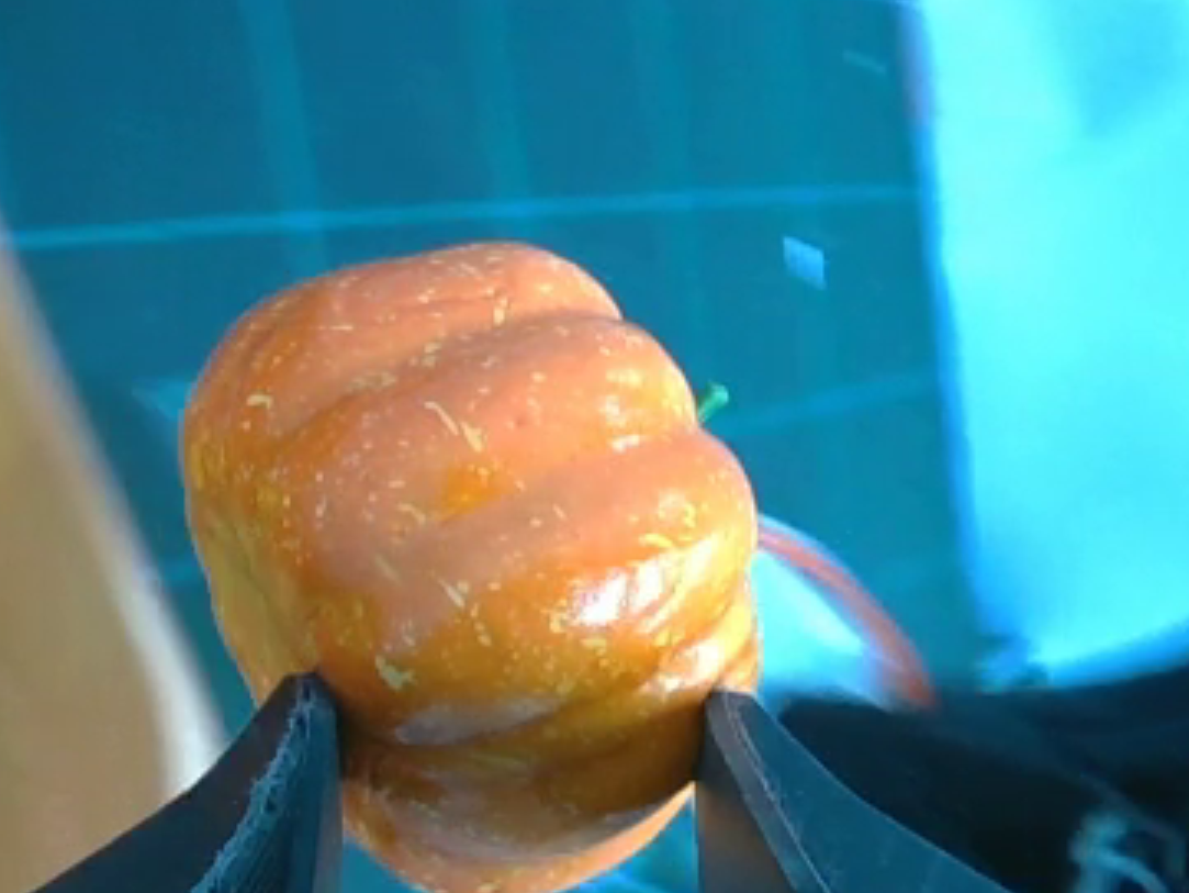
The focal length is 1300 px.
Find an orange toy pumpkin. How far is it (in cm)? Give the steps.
Position in the image: (469, 509)
Opposite edges: (303, 671), (697, 418)
Size in the image = sqrt((697 - 303)^2 + (671 - 418)^2) = 468 px
Physical size: about 5.0 cm
Distance = focal length * physical size / size in the image = 1300 * 5.0 / 468 = 13.9 cm
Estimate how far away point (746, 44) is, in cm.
63.9
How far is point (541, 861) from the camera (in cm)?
14.4
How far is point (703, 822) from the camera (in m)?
0.127
